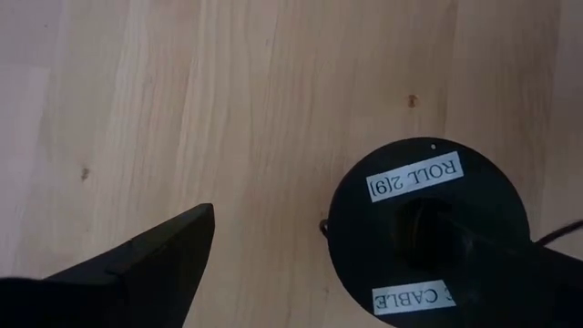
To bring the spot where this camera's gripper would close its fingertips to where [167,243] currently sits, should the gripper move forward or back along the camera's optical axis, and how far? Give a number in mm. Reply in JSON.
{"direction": "back", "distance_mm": 35}

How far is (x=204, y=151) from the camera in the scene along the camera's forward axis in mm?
152

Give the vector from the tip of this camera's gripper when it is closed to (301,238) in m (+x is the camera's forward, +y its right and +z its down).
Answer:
(0.032, -0.006, 0.015)

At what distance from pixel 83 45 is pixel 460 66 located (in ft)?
0.67

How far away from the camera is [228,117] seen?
0.15 metres

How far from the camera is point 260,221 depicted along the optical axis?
0.14 metres

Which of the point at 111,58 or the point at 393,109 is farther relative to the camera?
the point at 111,58

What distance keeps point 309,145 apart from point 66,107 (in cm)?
14.0

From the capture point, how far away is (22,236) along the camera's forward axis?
0.16 m

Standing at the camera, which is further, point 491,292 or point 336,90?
point 336,90

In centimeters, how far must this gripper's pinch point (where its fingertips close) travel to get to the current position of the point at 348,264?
1.9

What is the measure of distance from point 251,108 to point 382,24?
0.08 meters

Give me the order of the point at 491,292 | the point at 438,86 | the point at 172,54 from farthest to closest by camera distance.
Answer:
1. the point at 172,54
2. the point at 438,86
3. the point at 491,292

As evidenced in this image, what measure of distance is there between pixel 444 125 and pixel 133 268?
0.14m

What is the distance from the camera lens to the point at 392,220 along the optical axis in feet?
0.34

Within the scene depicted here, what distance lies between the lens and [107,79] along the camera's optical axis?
163 mm

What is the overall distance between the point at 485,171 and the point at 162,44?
0.541 feet

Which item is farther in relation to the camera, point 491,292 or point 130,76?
point 130,76

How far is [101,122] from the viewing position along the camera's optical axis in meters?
0.16

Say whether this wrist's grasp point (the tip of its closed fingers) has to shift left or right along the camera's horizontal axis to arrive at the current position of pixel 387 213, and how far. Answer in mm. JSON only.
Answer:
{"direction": "right", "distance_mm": 23}

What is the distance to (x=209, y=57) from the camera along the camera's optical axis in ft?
0.51

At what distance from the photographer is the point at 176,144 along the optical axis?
0.15 m

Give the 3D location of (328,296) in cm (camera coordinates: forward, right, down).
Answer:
(13.8, 1.6, 6.1)

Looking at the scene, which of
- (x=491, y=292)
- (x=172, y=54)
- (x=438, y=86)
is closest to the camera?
(x=491, y=292)

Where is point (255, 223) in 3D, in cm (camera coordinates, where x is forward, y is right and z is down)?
(14.5, -1.9, 2.8)

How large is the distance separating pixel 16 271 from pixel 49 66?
117 mm

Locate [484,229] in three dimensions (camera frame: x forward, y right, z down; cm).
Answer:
(8.2, 5.3, 1.7)
